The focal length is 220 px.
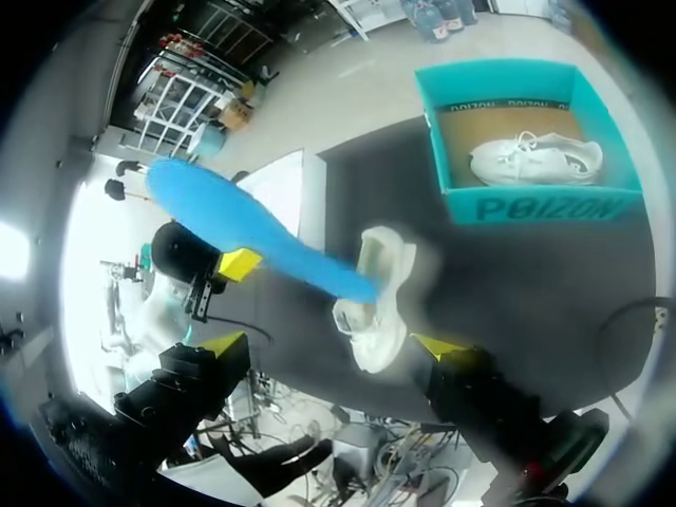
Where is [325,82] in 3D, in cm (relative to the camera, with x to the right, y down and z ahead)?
(-5.5, -181.9, 185.0)

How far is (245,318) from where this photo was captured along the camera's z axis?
0.74 metres

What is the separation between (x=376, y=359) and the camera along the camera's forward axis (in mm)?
389

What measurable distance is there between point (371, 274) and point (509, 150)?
0.34 meters

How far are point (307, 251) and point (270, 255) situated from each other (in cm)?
3.2

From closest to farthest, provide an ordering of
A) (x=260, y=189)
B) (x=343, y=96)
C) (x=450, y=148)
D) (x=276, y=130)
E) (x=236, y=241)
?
(x=236, y=241) < (x=450, y=148) < (x=260, y=189) < (x=343, y=96) < (x=276, y=130)

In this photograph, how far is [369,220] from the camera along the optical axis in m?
0.50

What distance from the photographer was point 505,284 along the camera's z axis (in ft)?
1.03

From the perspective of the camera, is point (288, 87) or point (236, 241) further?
point (288, 87)

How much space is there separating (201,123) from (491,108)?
4360 mm

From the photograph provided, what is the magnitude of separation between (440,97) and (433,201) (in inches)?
9.66

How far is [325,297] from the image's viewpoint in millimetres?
544

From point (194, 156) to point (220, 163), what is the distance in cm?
162.0

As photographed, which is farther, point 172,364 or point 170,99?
point 170,99

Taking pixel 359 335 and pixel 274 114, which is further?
pixel 274 114

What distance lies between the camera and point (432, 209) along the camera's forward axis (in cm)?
41.8

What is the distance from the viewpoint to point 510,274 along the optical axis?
12.17 inches

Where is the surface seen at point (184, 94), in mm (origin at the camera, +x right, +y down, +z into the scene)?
(-2473, -2701, 2402)

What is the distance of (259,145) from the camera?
2338mm

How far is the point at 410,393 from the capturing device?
1.259ft

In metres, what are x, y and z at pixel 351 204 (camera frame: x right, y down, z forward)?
(0.049, -0.124, 0.537)

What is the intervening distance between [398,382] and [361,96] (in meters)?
1.99

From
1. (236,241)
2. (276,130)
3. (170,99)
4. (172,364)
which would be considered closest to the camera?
(172,364)
